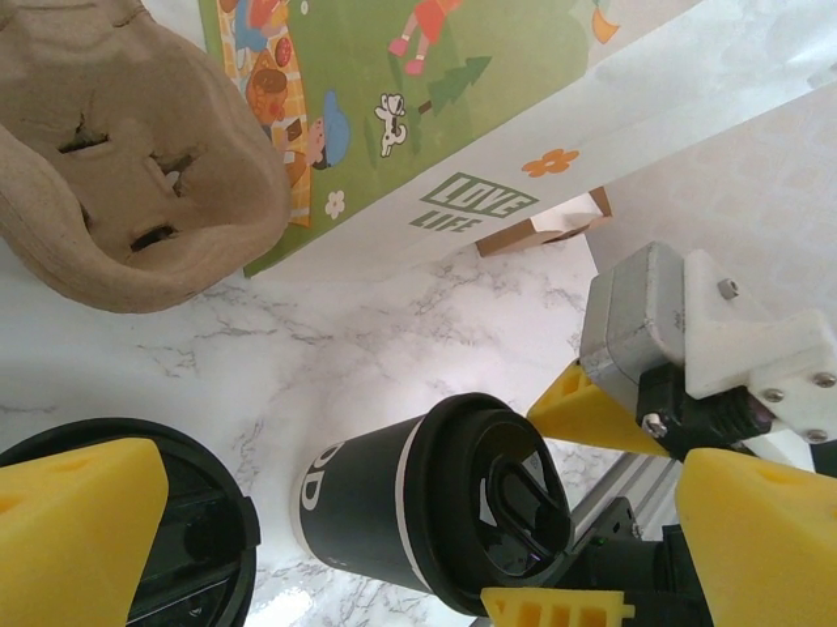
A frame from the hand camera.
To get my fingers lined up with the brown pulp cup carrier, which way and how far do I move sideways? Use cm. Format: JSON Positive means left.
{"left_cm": 12.5}
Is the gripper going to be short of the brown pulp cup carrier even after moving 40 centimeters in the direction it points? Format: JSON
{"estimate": false}
